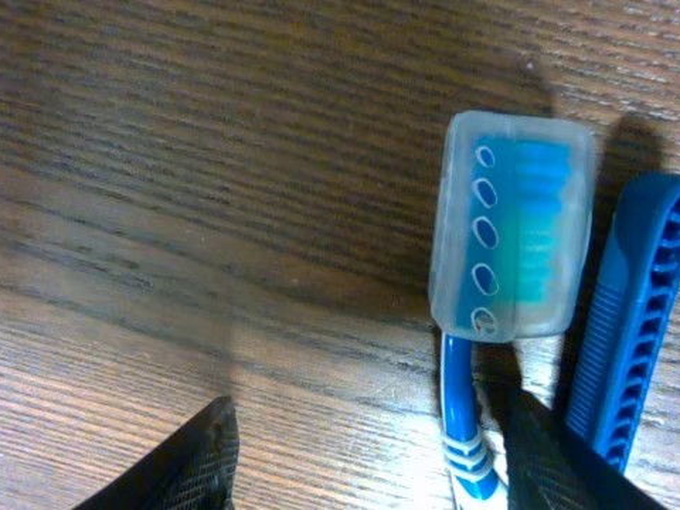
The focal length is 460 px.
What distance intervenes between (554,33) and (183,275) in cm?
8.4

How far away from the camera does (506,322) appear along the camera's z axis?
0.079 m

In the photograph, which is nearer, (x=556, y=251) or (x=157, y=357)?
(x=556, y=251)

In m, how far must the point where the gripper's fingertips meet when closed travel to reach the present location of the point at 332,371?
0.011

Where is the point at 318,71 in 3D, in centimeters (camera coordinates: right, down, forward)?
(-0.4, -3.3, 8.3)

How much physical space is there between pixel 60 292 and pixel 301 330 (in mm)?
54

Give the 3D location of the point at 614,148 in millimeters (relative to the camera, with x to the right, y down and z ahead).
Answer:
(49, -19, 80)

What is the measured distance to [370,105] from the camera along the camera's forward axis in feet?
0.273

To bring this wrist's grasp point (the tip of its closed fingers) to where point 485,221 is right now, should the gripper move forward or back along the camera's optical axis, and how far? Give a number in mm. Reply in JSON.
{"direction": "back", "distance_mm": 20}

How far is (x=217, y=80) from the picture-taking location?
85mm

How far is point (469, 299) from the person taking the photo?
0.079 meters

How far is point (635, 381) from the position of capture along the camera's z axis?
8.2cm

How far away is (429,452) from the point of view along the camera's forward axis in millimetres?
102

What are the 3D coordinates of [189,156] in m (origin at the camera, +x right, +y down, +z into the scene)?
(-0.029, -0.019, 0.090)

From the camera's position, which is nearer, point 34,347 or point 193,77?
point 193,77

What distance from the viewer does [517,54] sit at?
0.256 ft

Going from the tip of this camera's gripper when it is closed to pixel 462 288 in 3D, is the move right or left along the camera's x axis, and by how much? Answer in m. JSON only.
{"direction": "right", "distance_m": 0.019}

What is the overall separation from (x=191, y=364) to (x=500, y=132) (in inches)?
3.12

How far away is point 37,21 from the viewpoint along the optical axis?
0.283 feet

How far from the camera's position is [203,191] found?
9.2cm

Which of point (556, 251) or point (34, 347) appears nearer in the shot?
point (556, 251)

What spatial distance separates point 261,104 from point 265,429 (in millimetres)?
71

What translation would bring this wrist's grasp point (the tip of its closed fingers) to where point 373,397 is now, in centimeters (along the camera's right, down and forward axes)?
(0.5, -0.4, 0.5)

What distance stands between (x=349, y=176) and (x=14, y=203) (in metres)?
0.071
